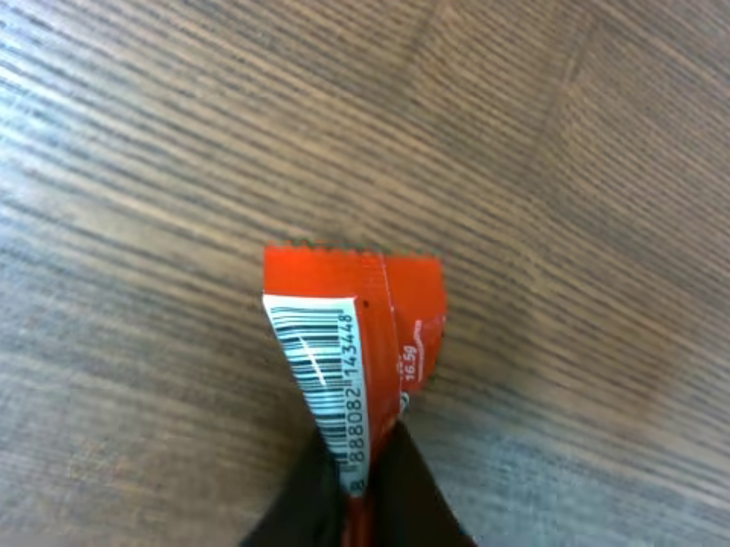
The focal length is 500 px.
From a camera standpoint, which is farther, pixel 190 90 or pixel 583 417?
pixel 583 417

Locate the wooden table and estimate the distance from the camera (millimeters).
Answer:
(666, 183), 132 millimeters

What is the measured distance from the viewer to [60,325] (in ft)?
0.28

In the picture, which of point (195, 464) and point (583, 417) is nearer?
point (195, 464)

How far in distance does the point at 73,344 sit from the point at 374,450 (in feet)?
0.18

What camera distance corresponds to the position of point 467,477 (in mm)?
112

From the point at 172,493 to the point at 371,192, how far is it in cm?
7.0

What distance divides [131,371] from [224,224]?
32 millimetres

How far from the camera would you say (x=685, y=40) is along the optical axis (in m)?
0.13

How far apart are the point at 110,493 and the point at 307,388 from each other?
0.04 meters

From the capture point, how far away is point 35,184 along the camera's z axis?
8.4 cm

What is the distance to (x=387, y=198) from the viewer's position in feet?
0.34

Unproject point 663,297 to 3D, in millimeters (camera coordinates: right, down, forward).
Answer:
(80, 6, 131)

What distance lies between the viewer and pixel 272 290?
86 mm

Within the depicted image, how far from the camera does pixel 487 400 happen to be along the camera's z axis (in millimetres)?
114

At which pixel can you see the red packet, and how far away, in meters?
(359, 325), 0.085 meters

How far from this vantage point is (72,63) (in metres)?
0.09

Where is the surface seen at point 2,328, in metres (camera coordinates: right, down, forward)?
(-0.061, 0.009, 0.082)
